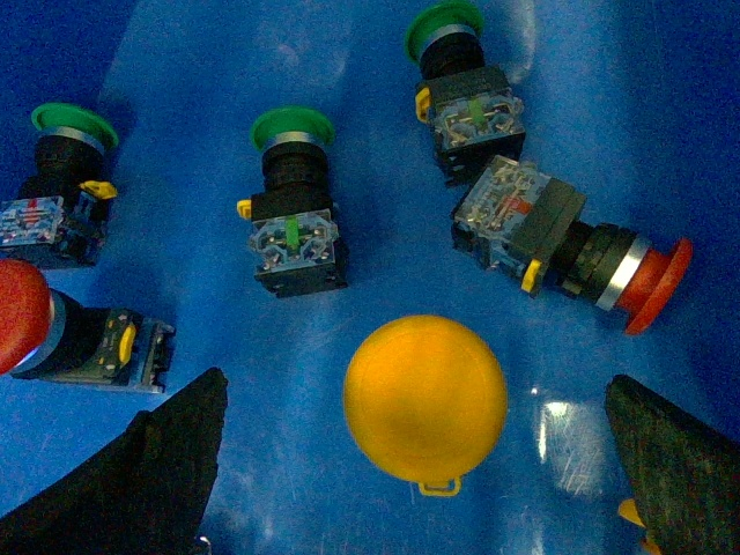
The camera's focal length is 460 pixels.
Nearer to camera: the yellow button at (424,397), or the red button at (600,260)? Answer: I'd say the yellow button.
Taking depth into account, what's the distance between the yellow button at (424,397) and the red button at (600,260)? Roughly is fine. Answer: Roughly 4 in.
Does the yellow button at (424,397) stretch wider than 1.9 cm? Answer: yes
